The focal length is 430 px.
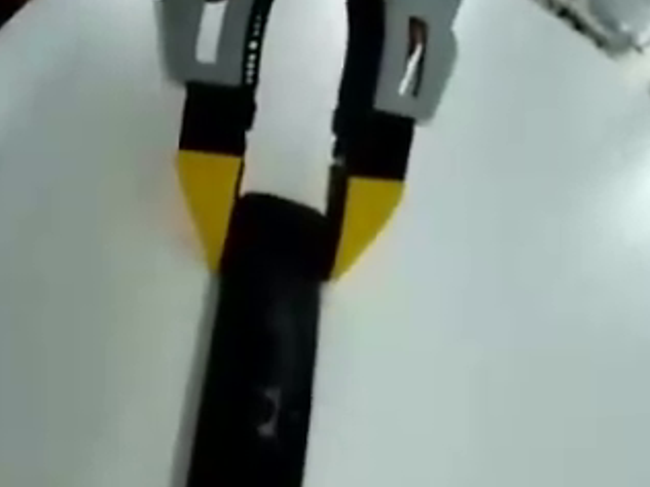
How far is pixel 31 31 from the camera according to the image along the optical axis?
215mm

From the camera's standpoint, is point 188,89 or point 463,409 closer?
point 188,89

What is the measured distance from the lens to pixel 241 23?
0.384 feet

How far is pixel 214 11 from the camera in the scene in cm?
26.2

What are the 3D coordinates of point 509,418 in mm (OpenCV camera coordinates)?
(87, 74, 175)

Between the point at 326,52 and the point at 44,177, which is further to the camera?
the point at 326,52

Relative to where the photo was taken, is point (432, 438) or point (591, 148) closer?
point (432, 438)

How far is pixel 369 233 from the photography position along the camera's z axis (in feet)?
0.51

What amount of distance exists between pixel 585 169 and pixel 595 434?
8.49 inches

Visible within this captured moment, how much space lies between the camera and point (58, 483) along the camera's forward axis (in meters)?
0.11

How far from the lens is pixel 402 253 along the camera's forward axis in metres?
0.20

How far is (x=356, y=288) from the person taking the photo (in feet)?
0.60

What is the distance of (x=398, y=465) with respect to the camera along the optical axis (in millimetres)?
149

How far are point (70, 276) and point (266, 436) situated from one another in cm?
9.6

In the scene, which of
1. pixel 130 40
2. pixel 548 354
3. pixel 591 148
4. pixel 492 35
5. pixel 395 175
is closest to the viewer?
pixel 395 175

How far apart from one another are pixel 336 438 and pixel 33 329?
120 millimetres

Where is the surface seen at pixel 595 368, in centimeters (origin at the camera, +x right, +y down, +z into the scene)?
(16.0, 6.1, 21.1)

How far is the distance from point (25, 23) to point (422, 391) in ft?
1.06

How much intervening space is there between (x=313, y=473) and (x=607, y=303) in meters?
0.22

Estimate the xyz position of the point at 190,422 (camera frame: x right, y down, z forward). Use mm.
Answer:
(-45, 60, 134)

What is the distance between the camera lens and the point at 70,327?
0.14 m

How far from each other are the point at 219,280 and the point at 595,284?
9.19 inches

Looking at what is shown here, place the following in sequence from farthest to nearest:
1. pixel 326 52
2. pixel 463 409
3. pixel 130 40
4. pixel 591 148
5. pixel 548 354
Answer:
1. pixel 591 148
2. pixel 326 52
3. pixel 130 40
4. pixel 548 354
5. pixel 463 409
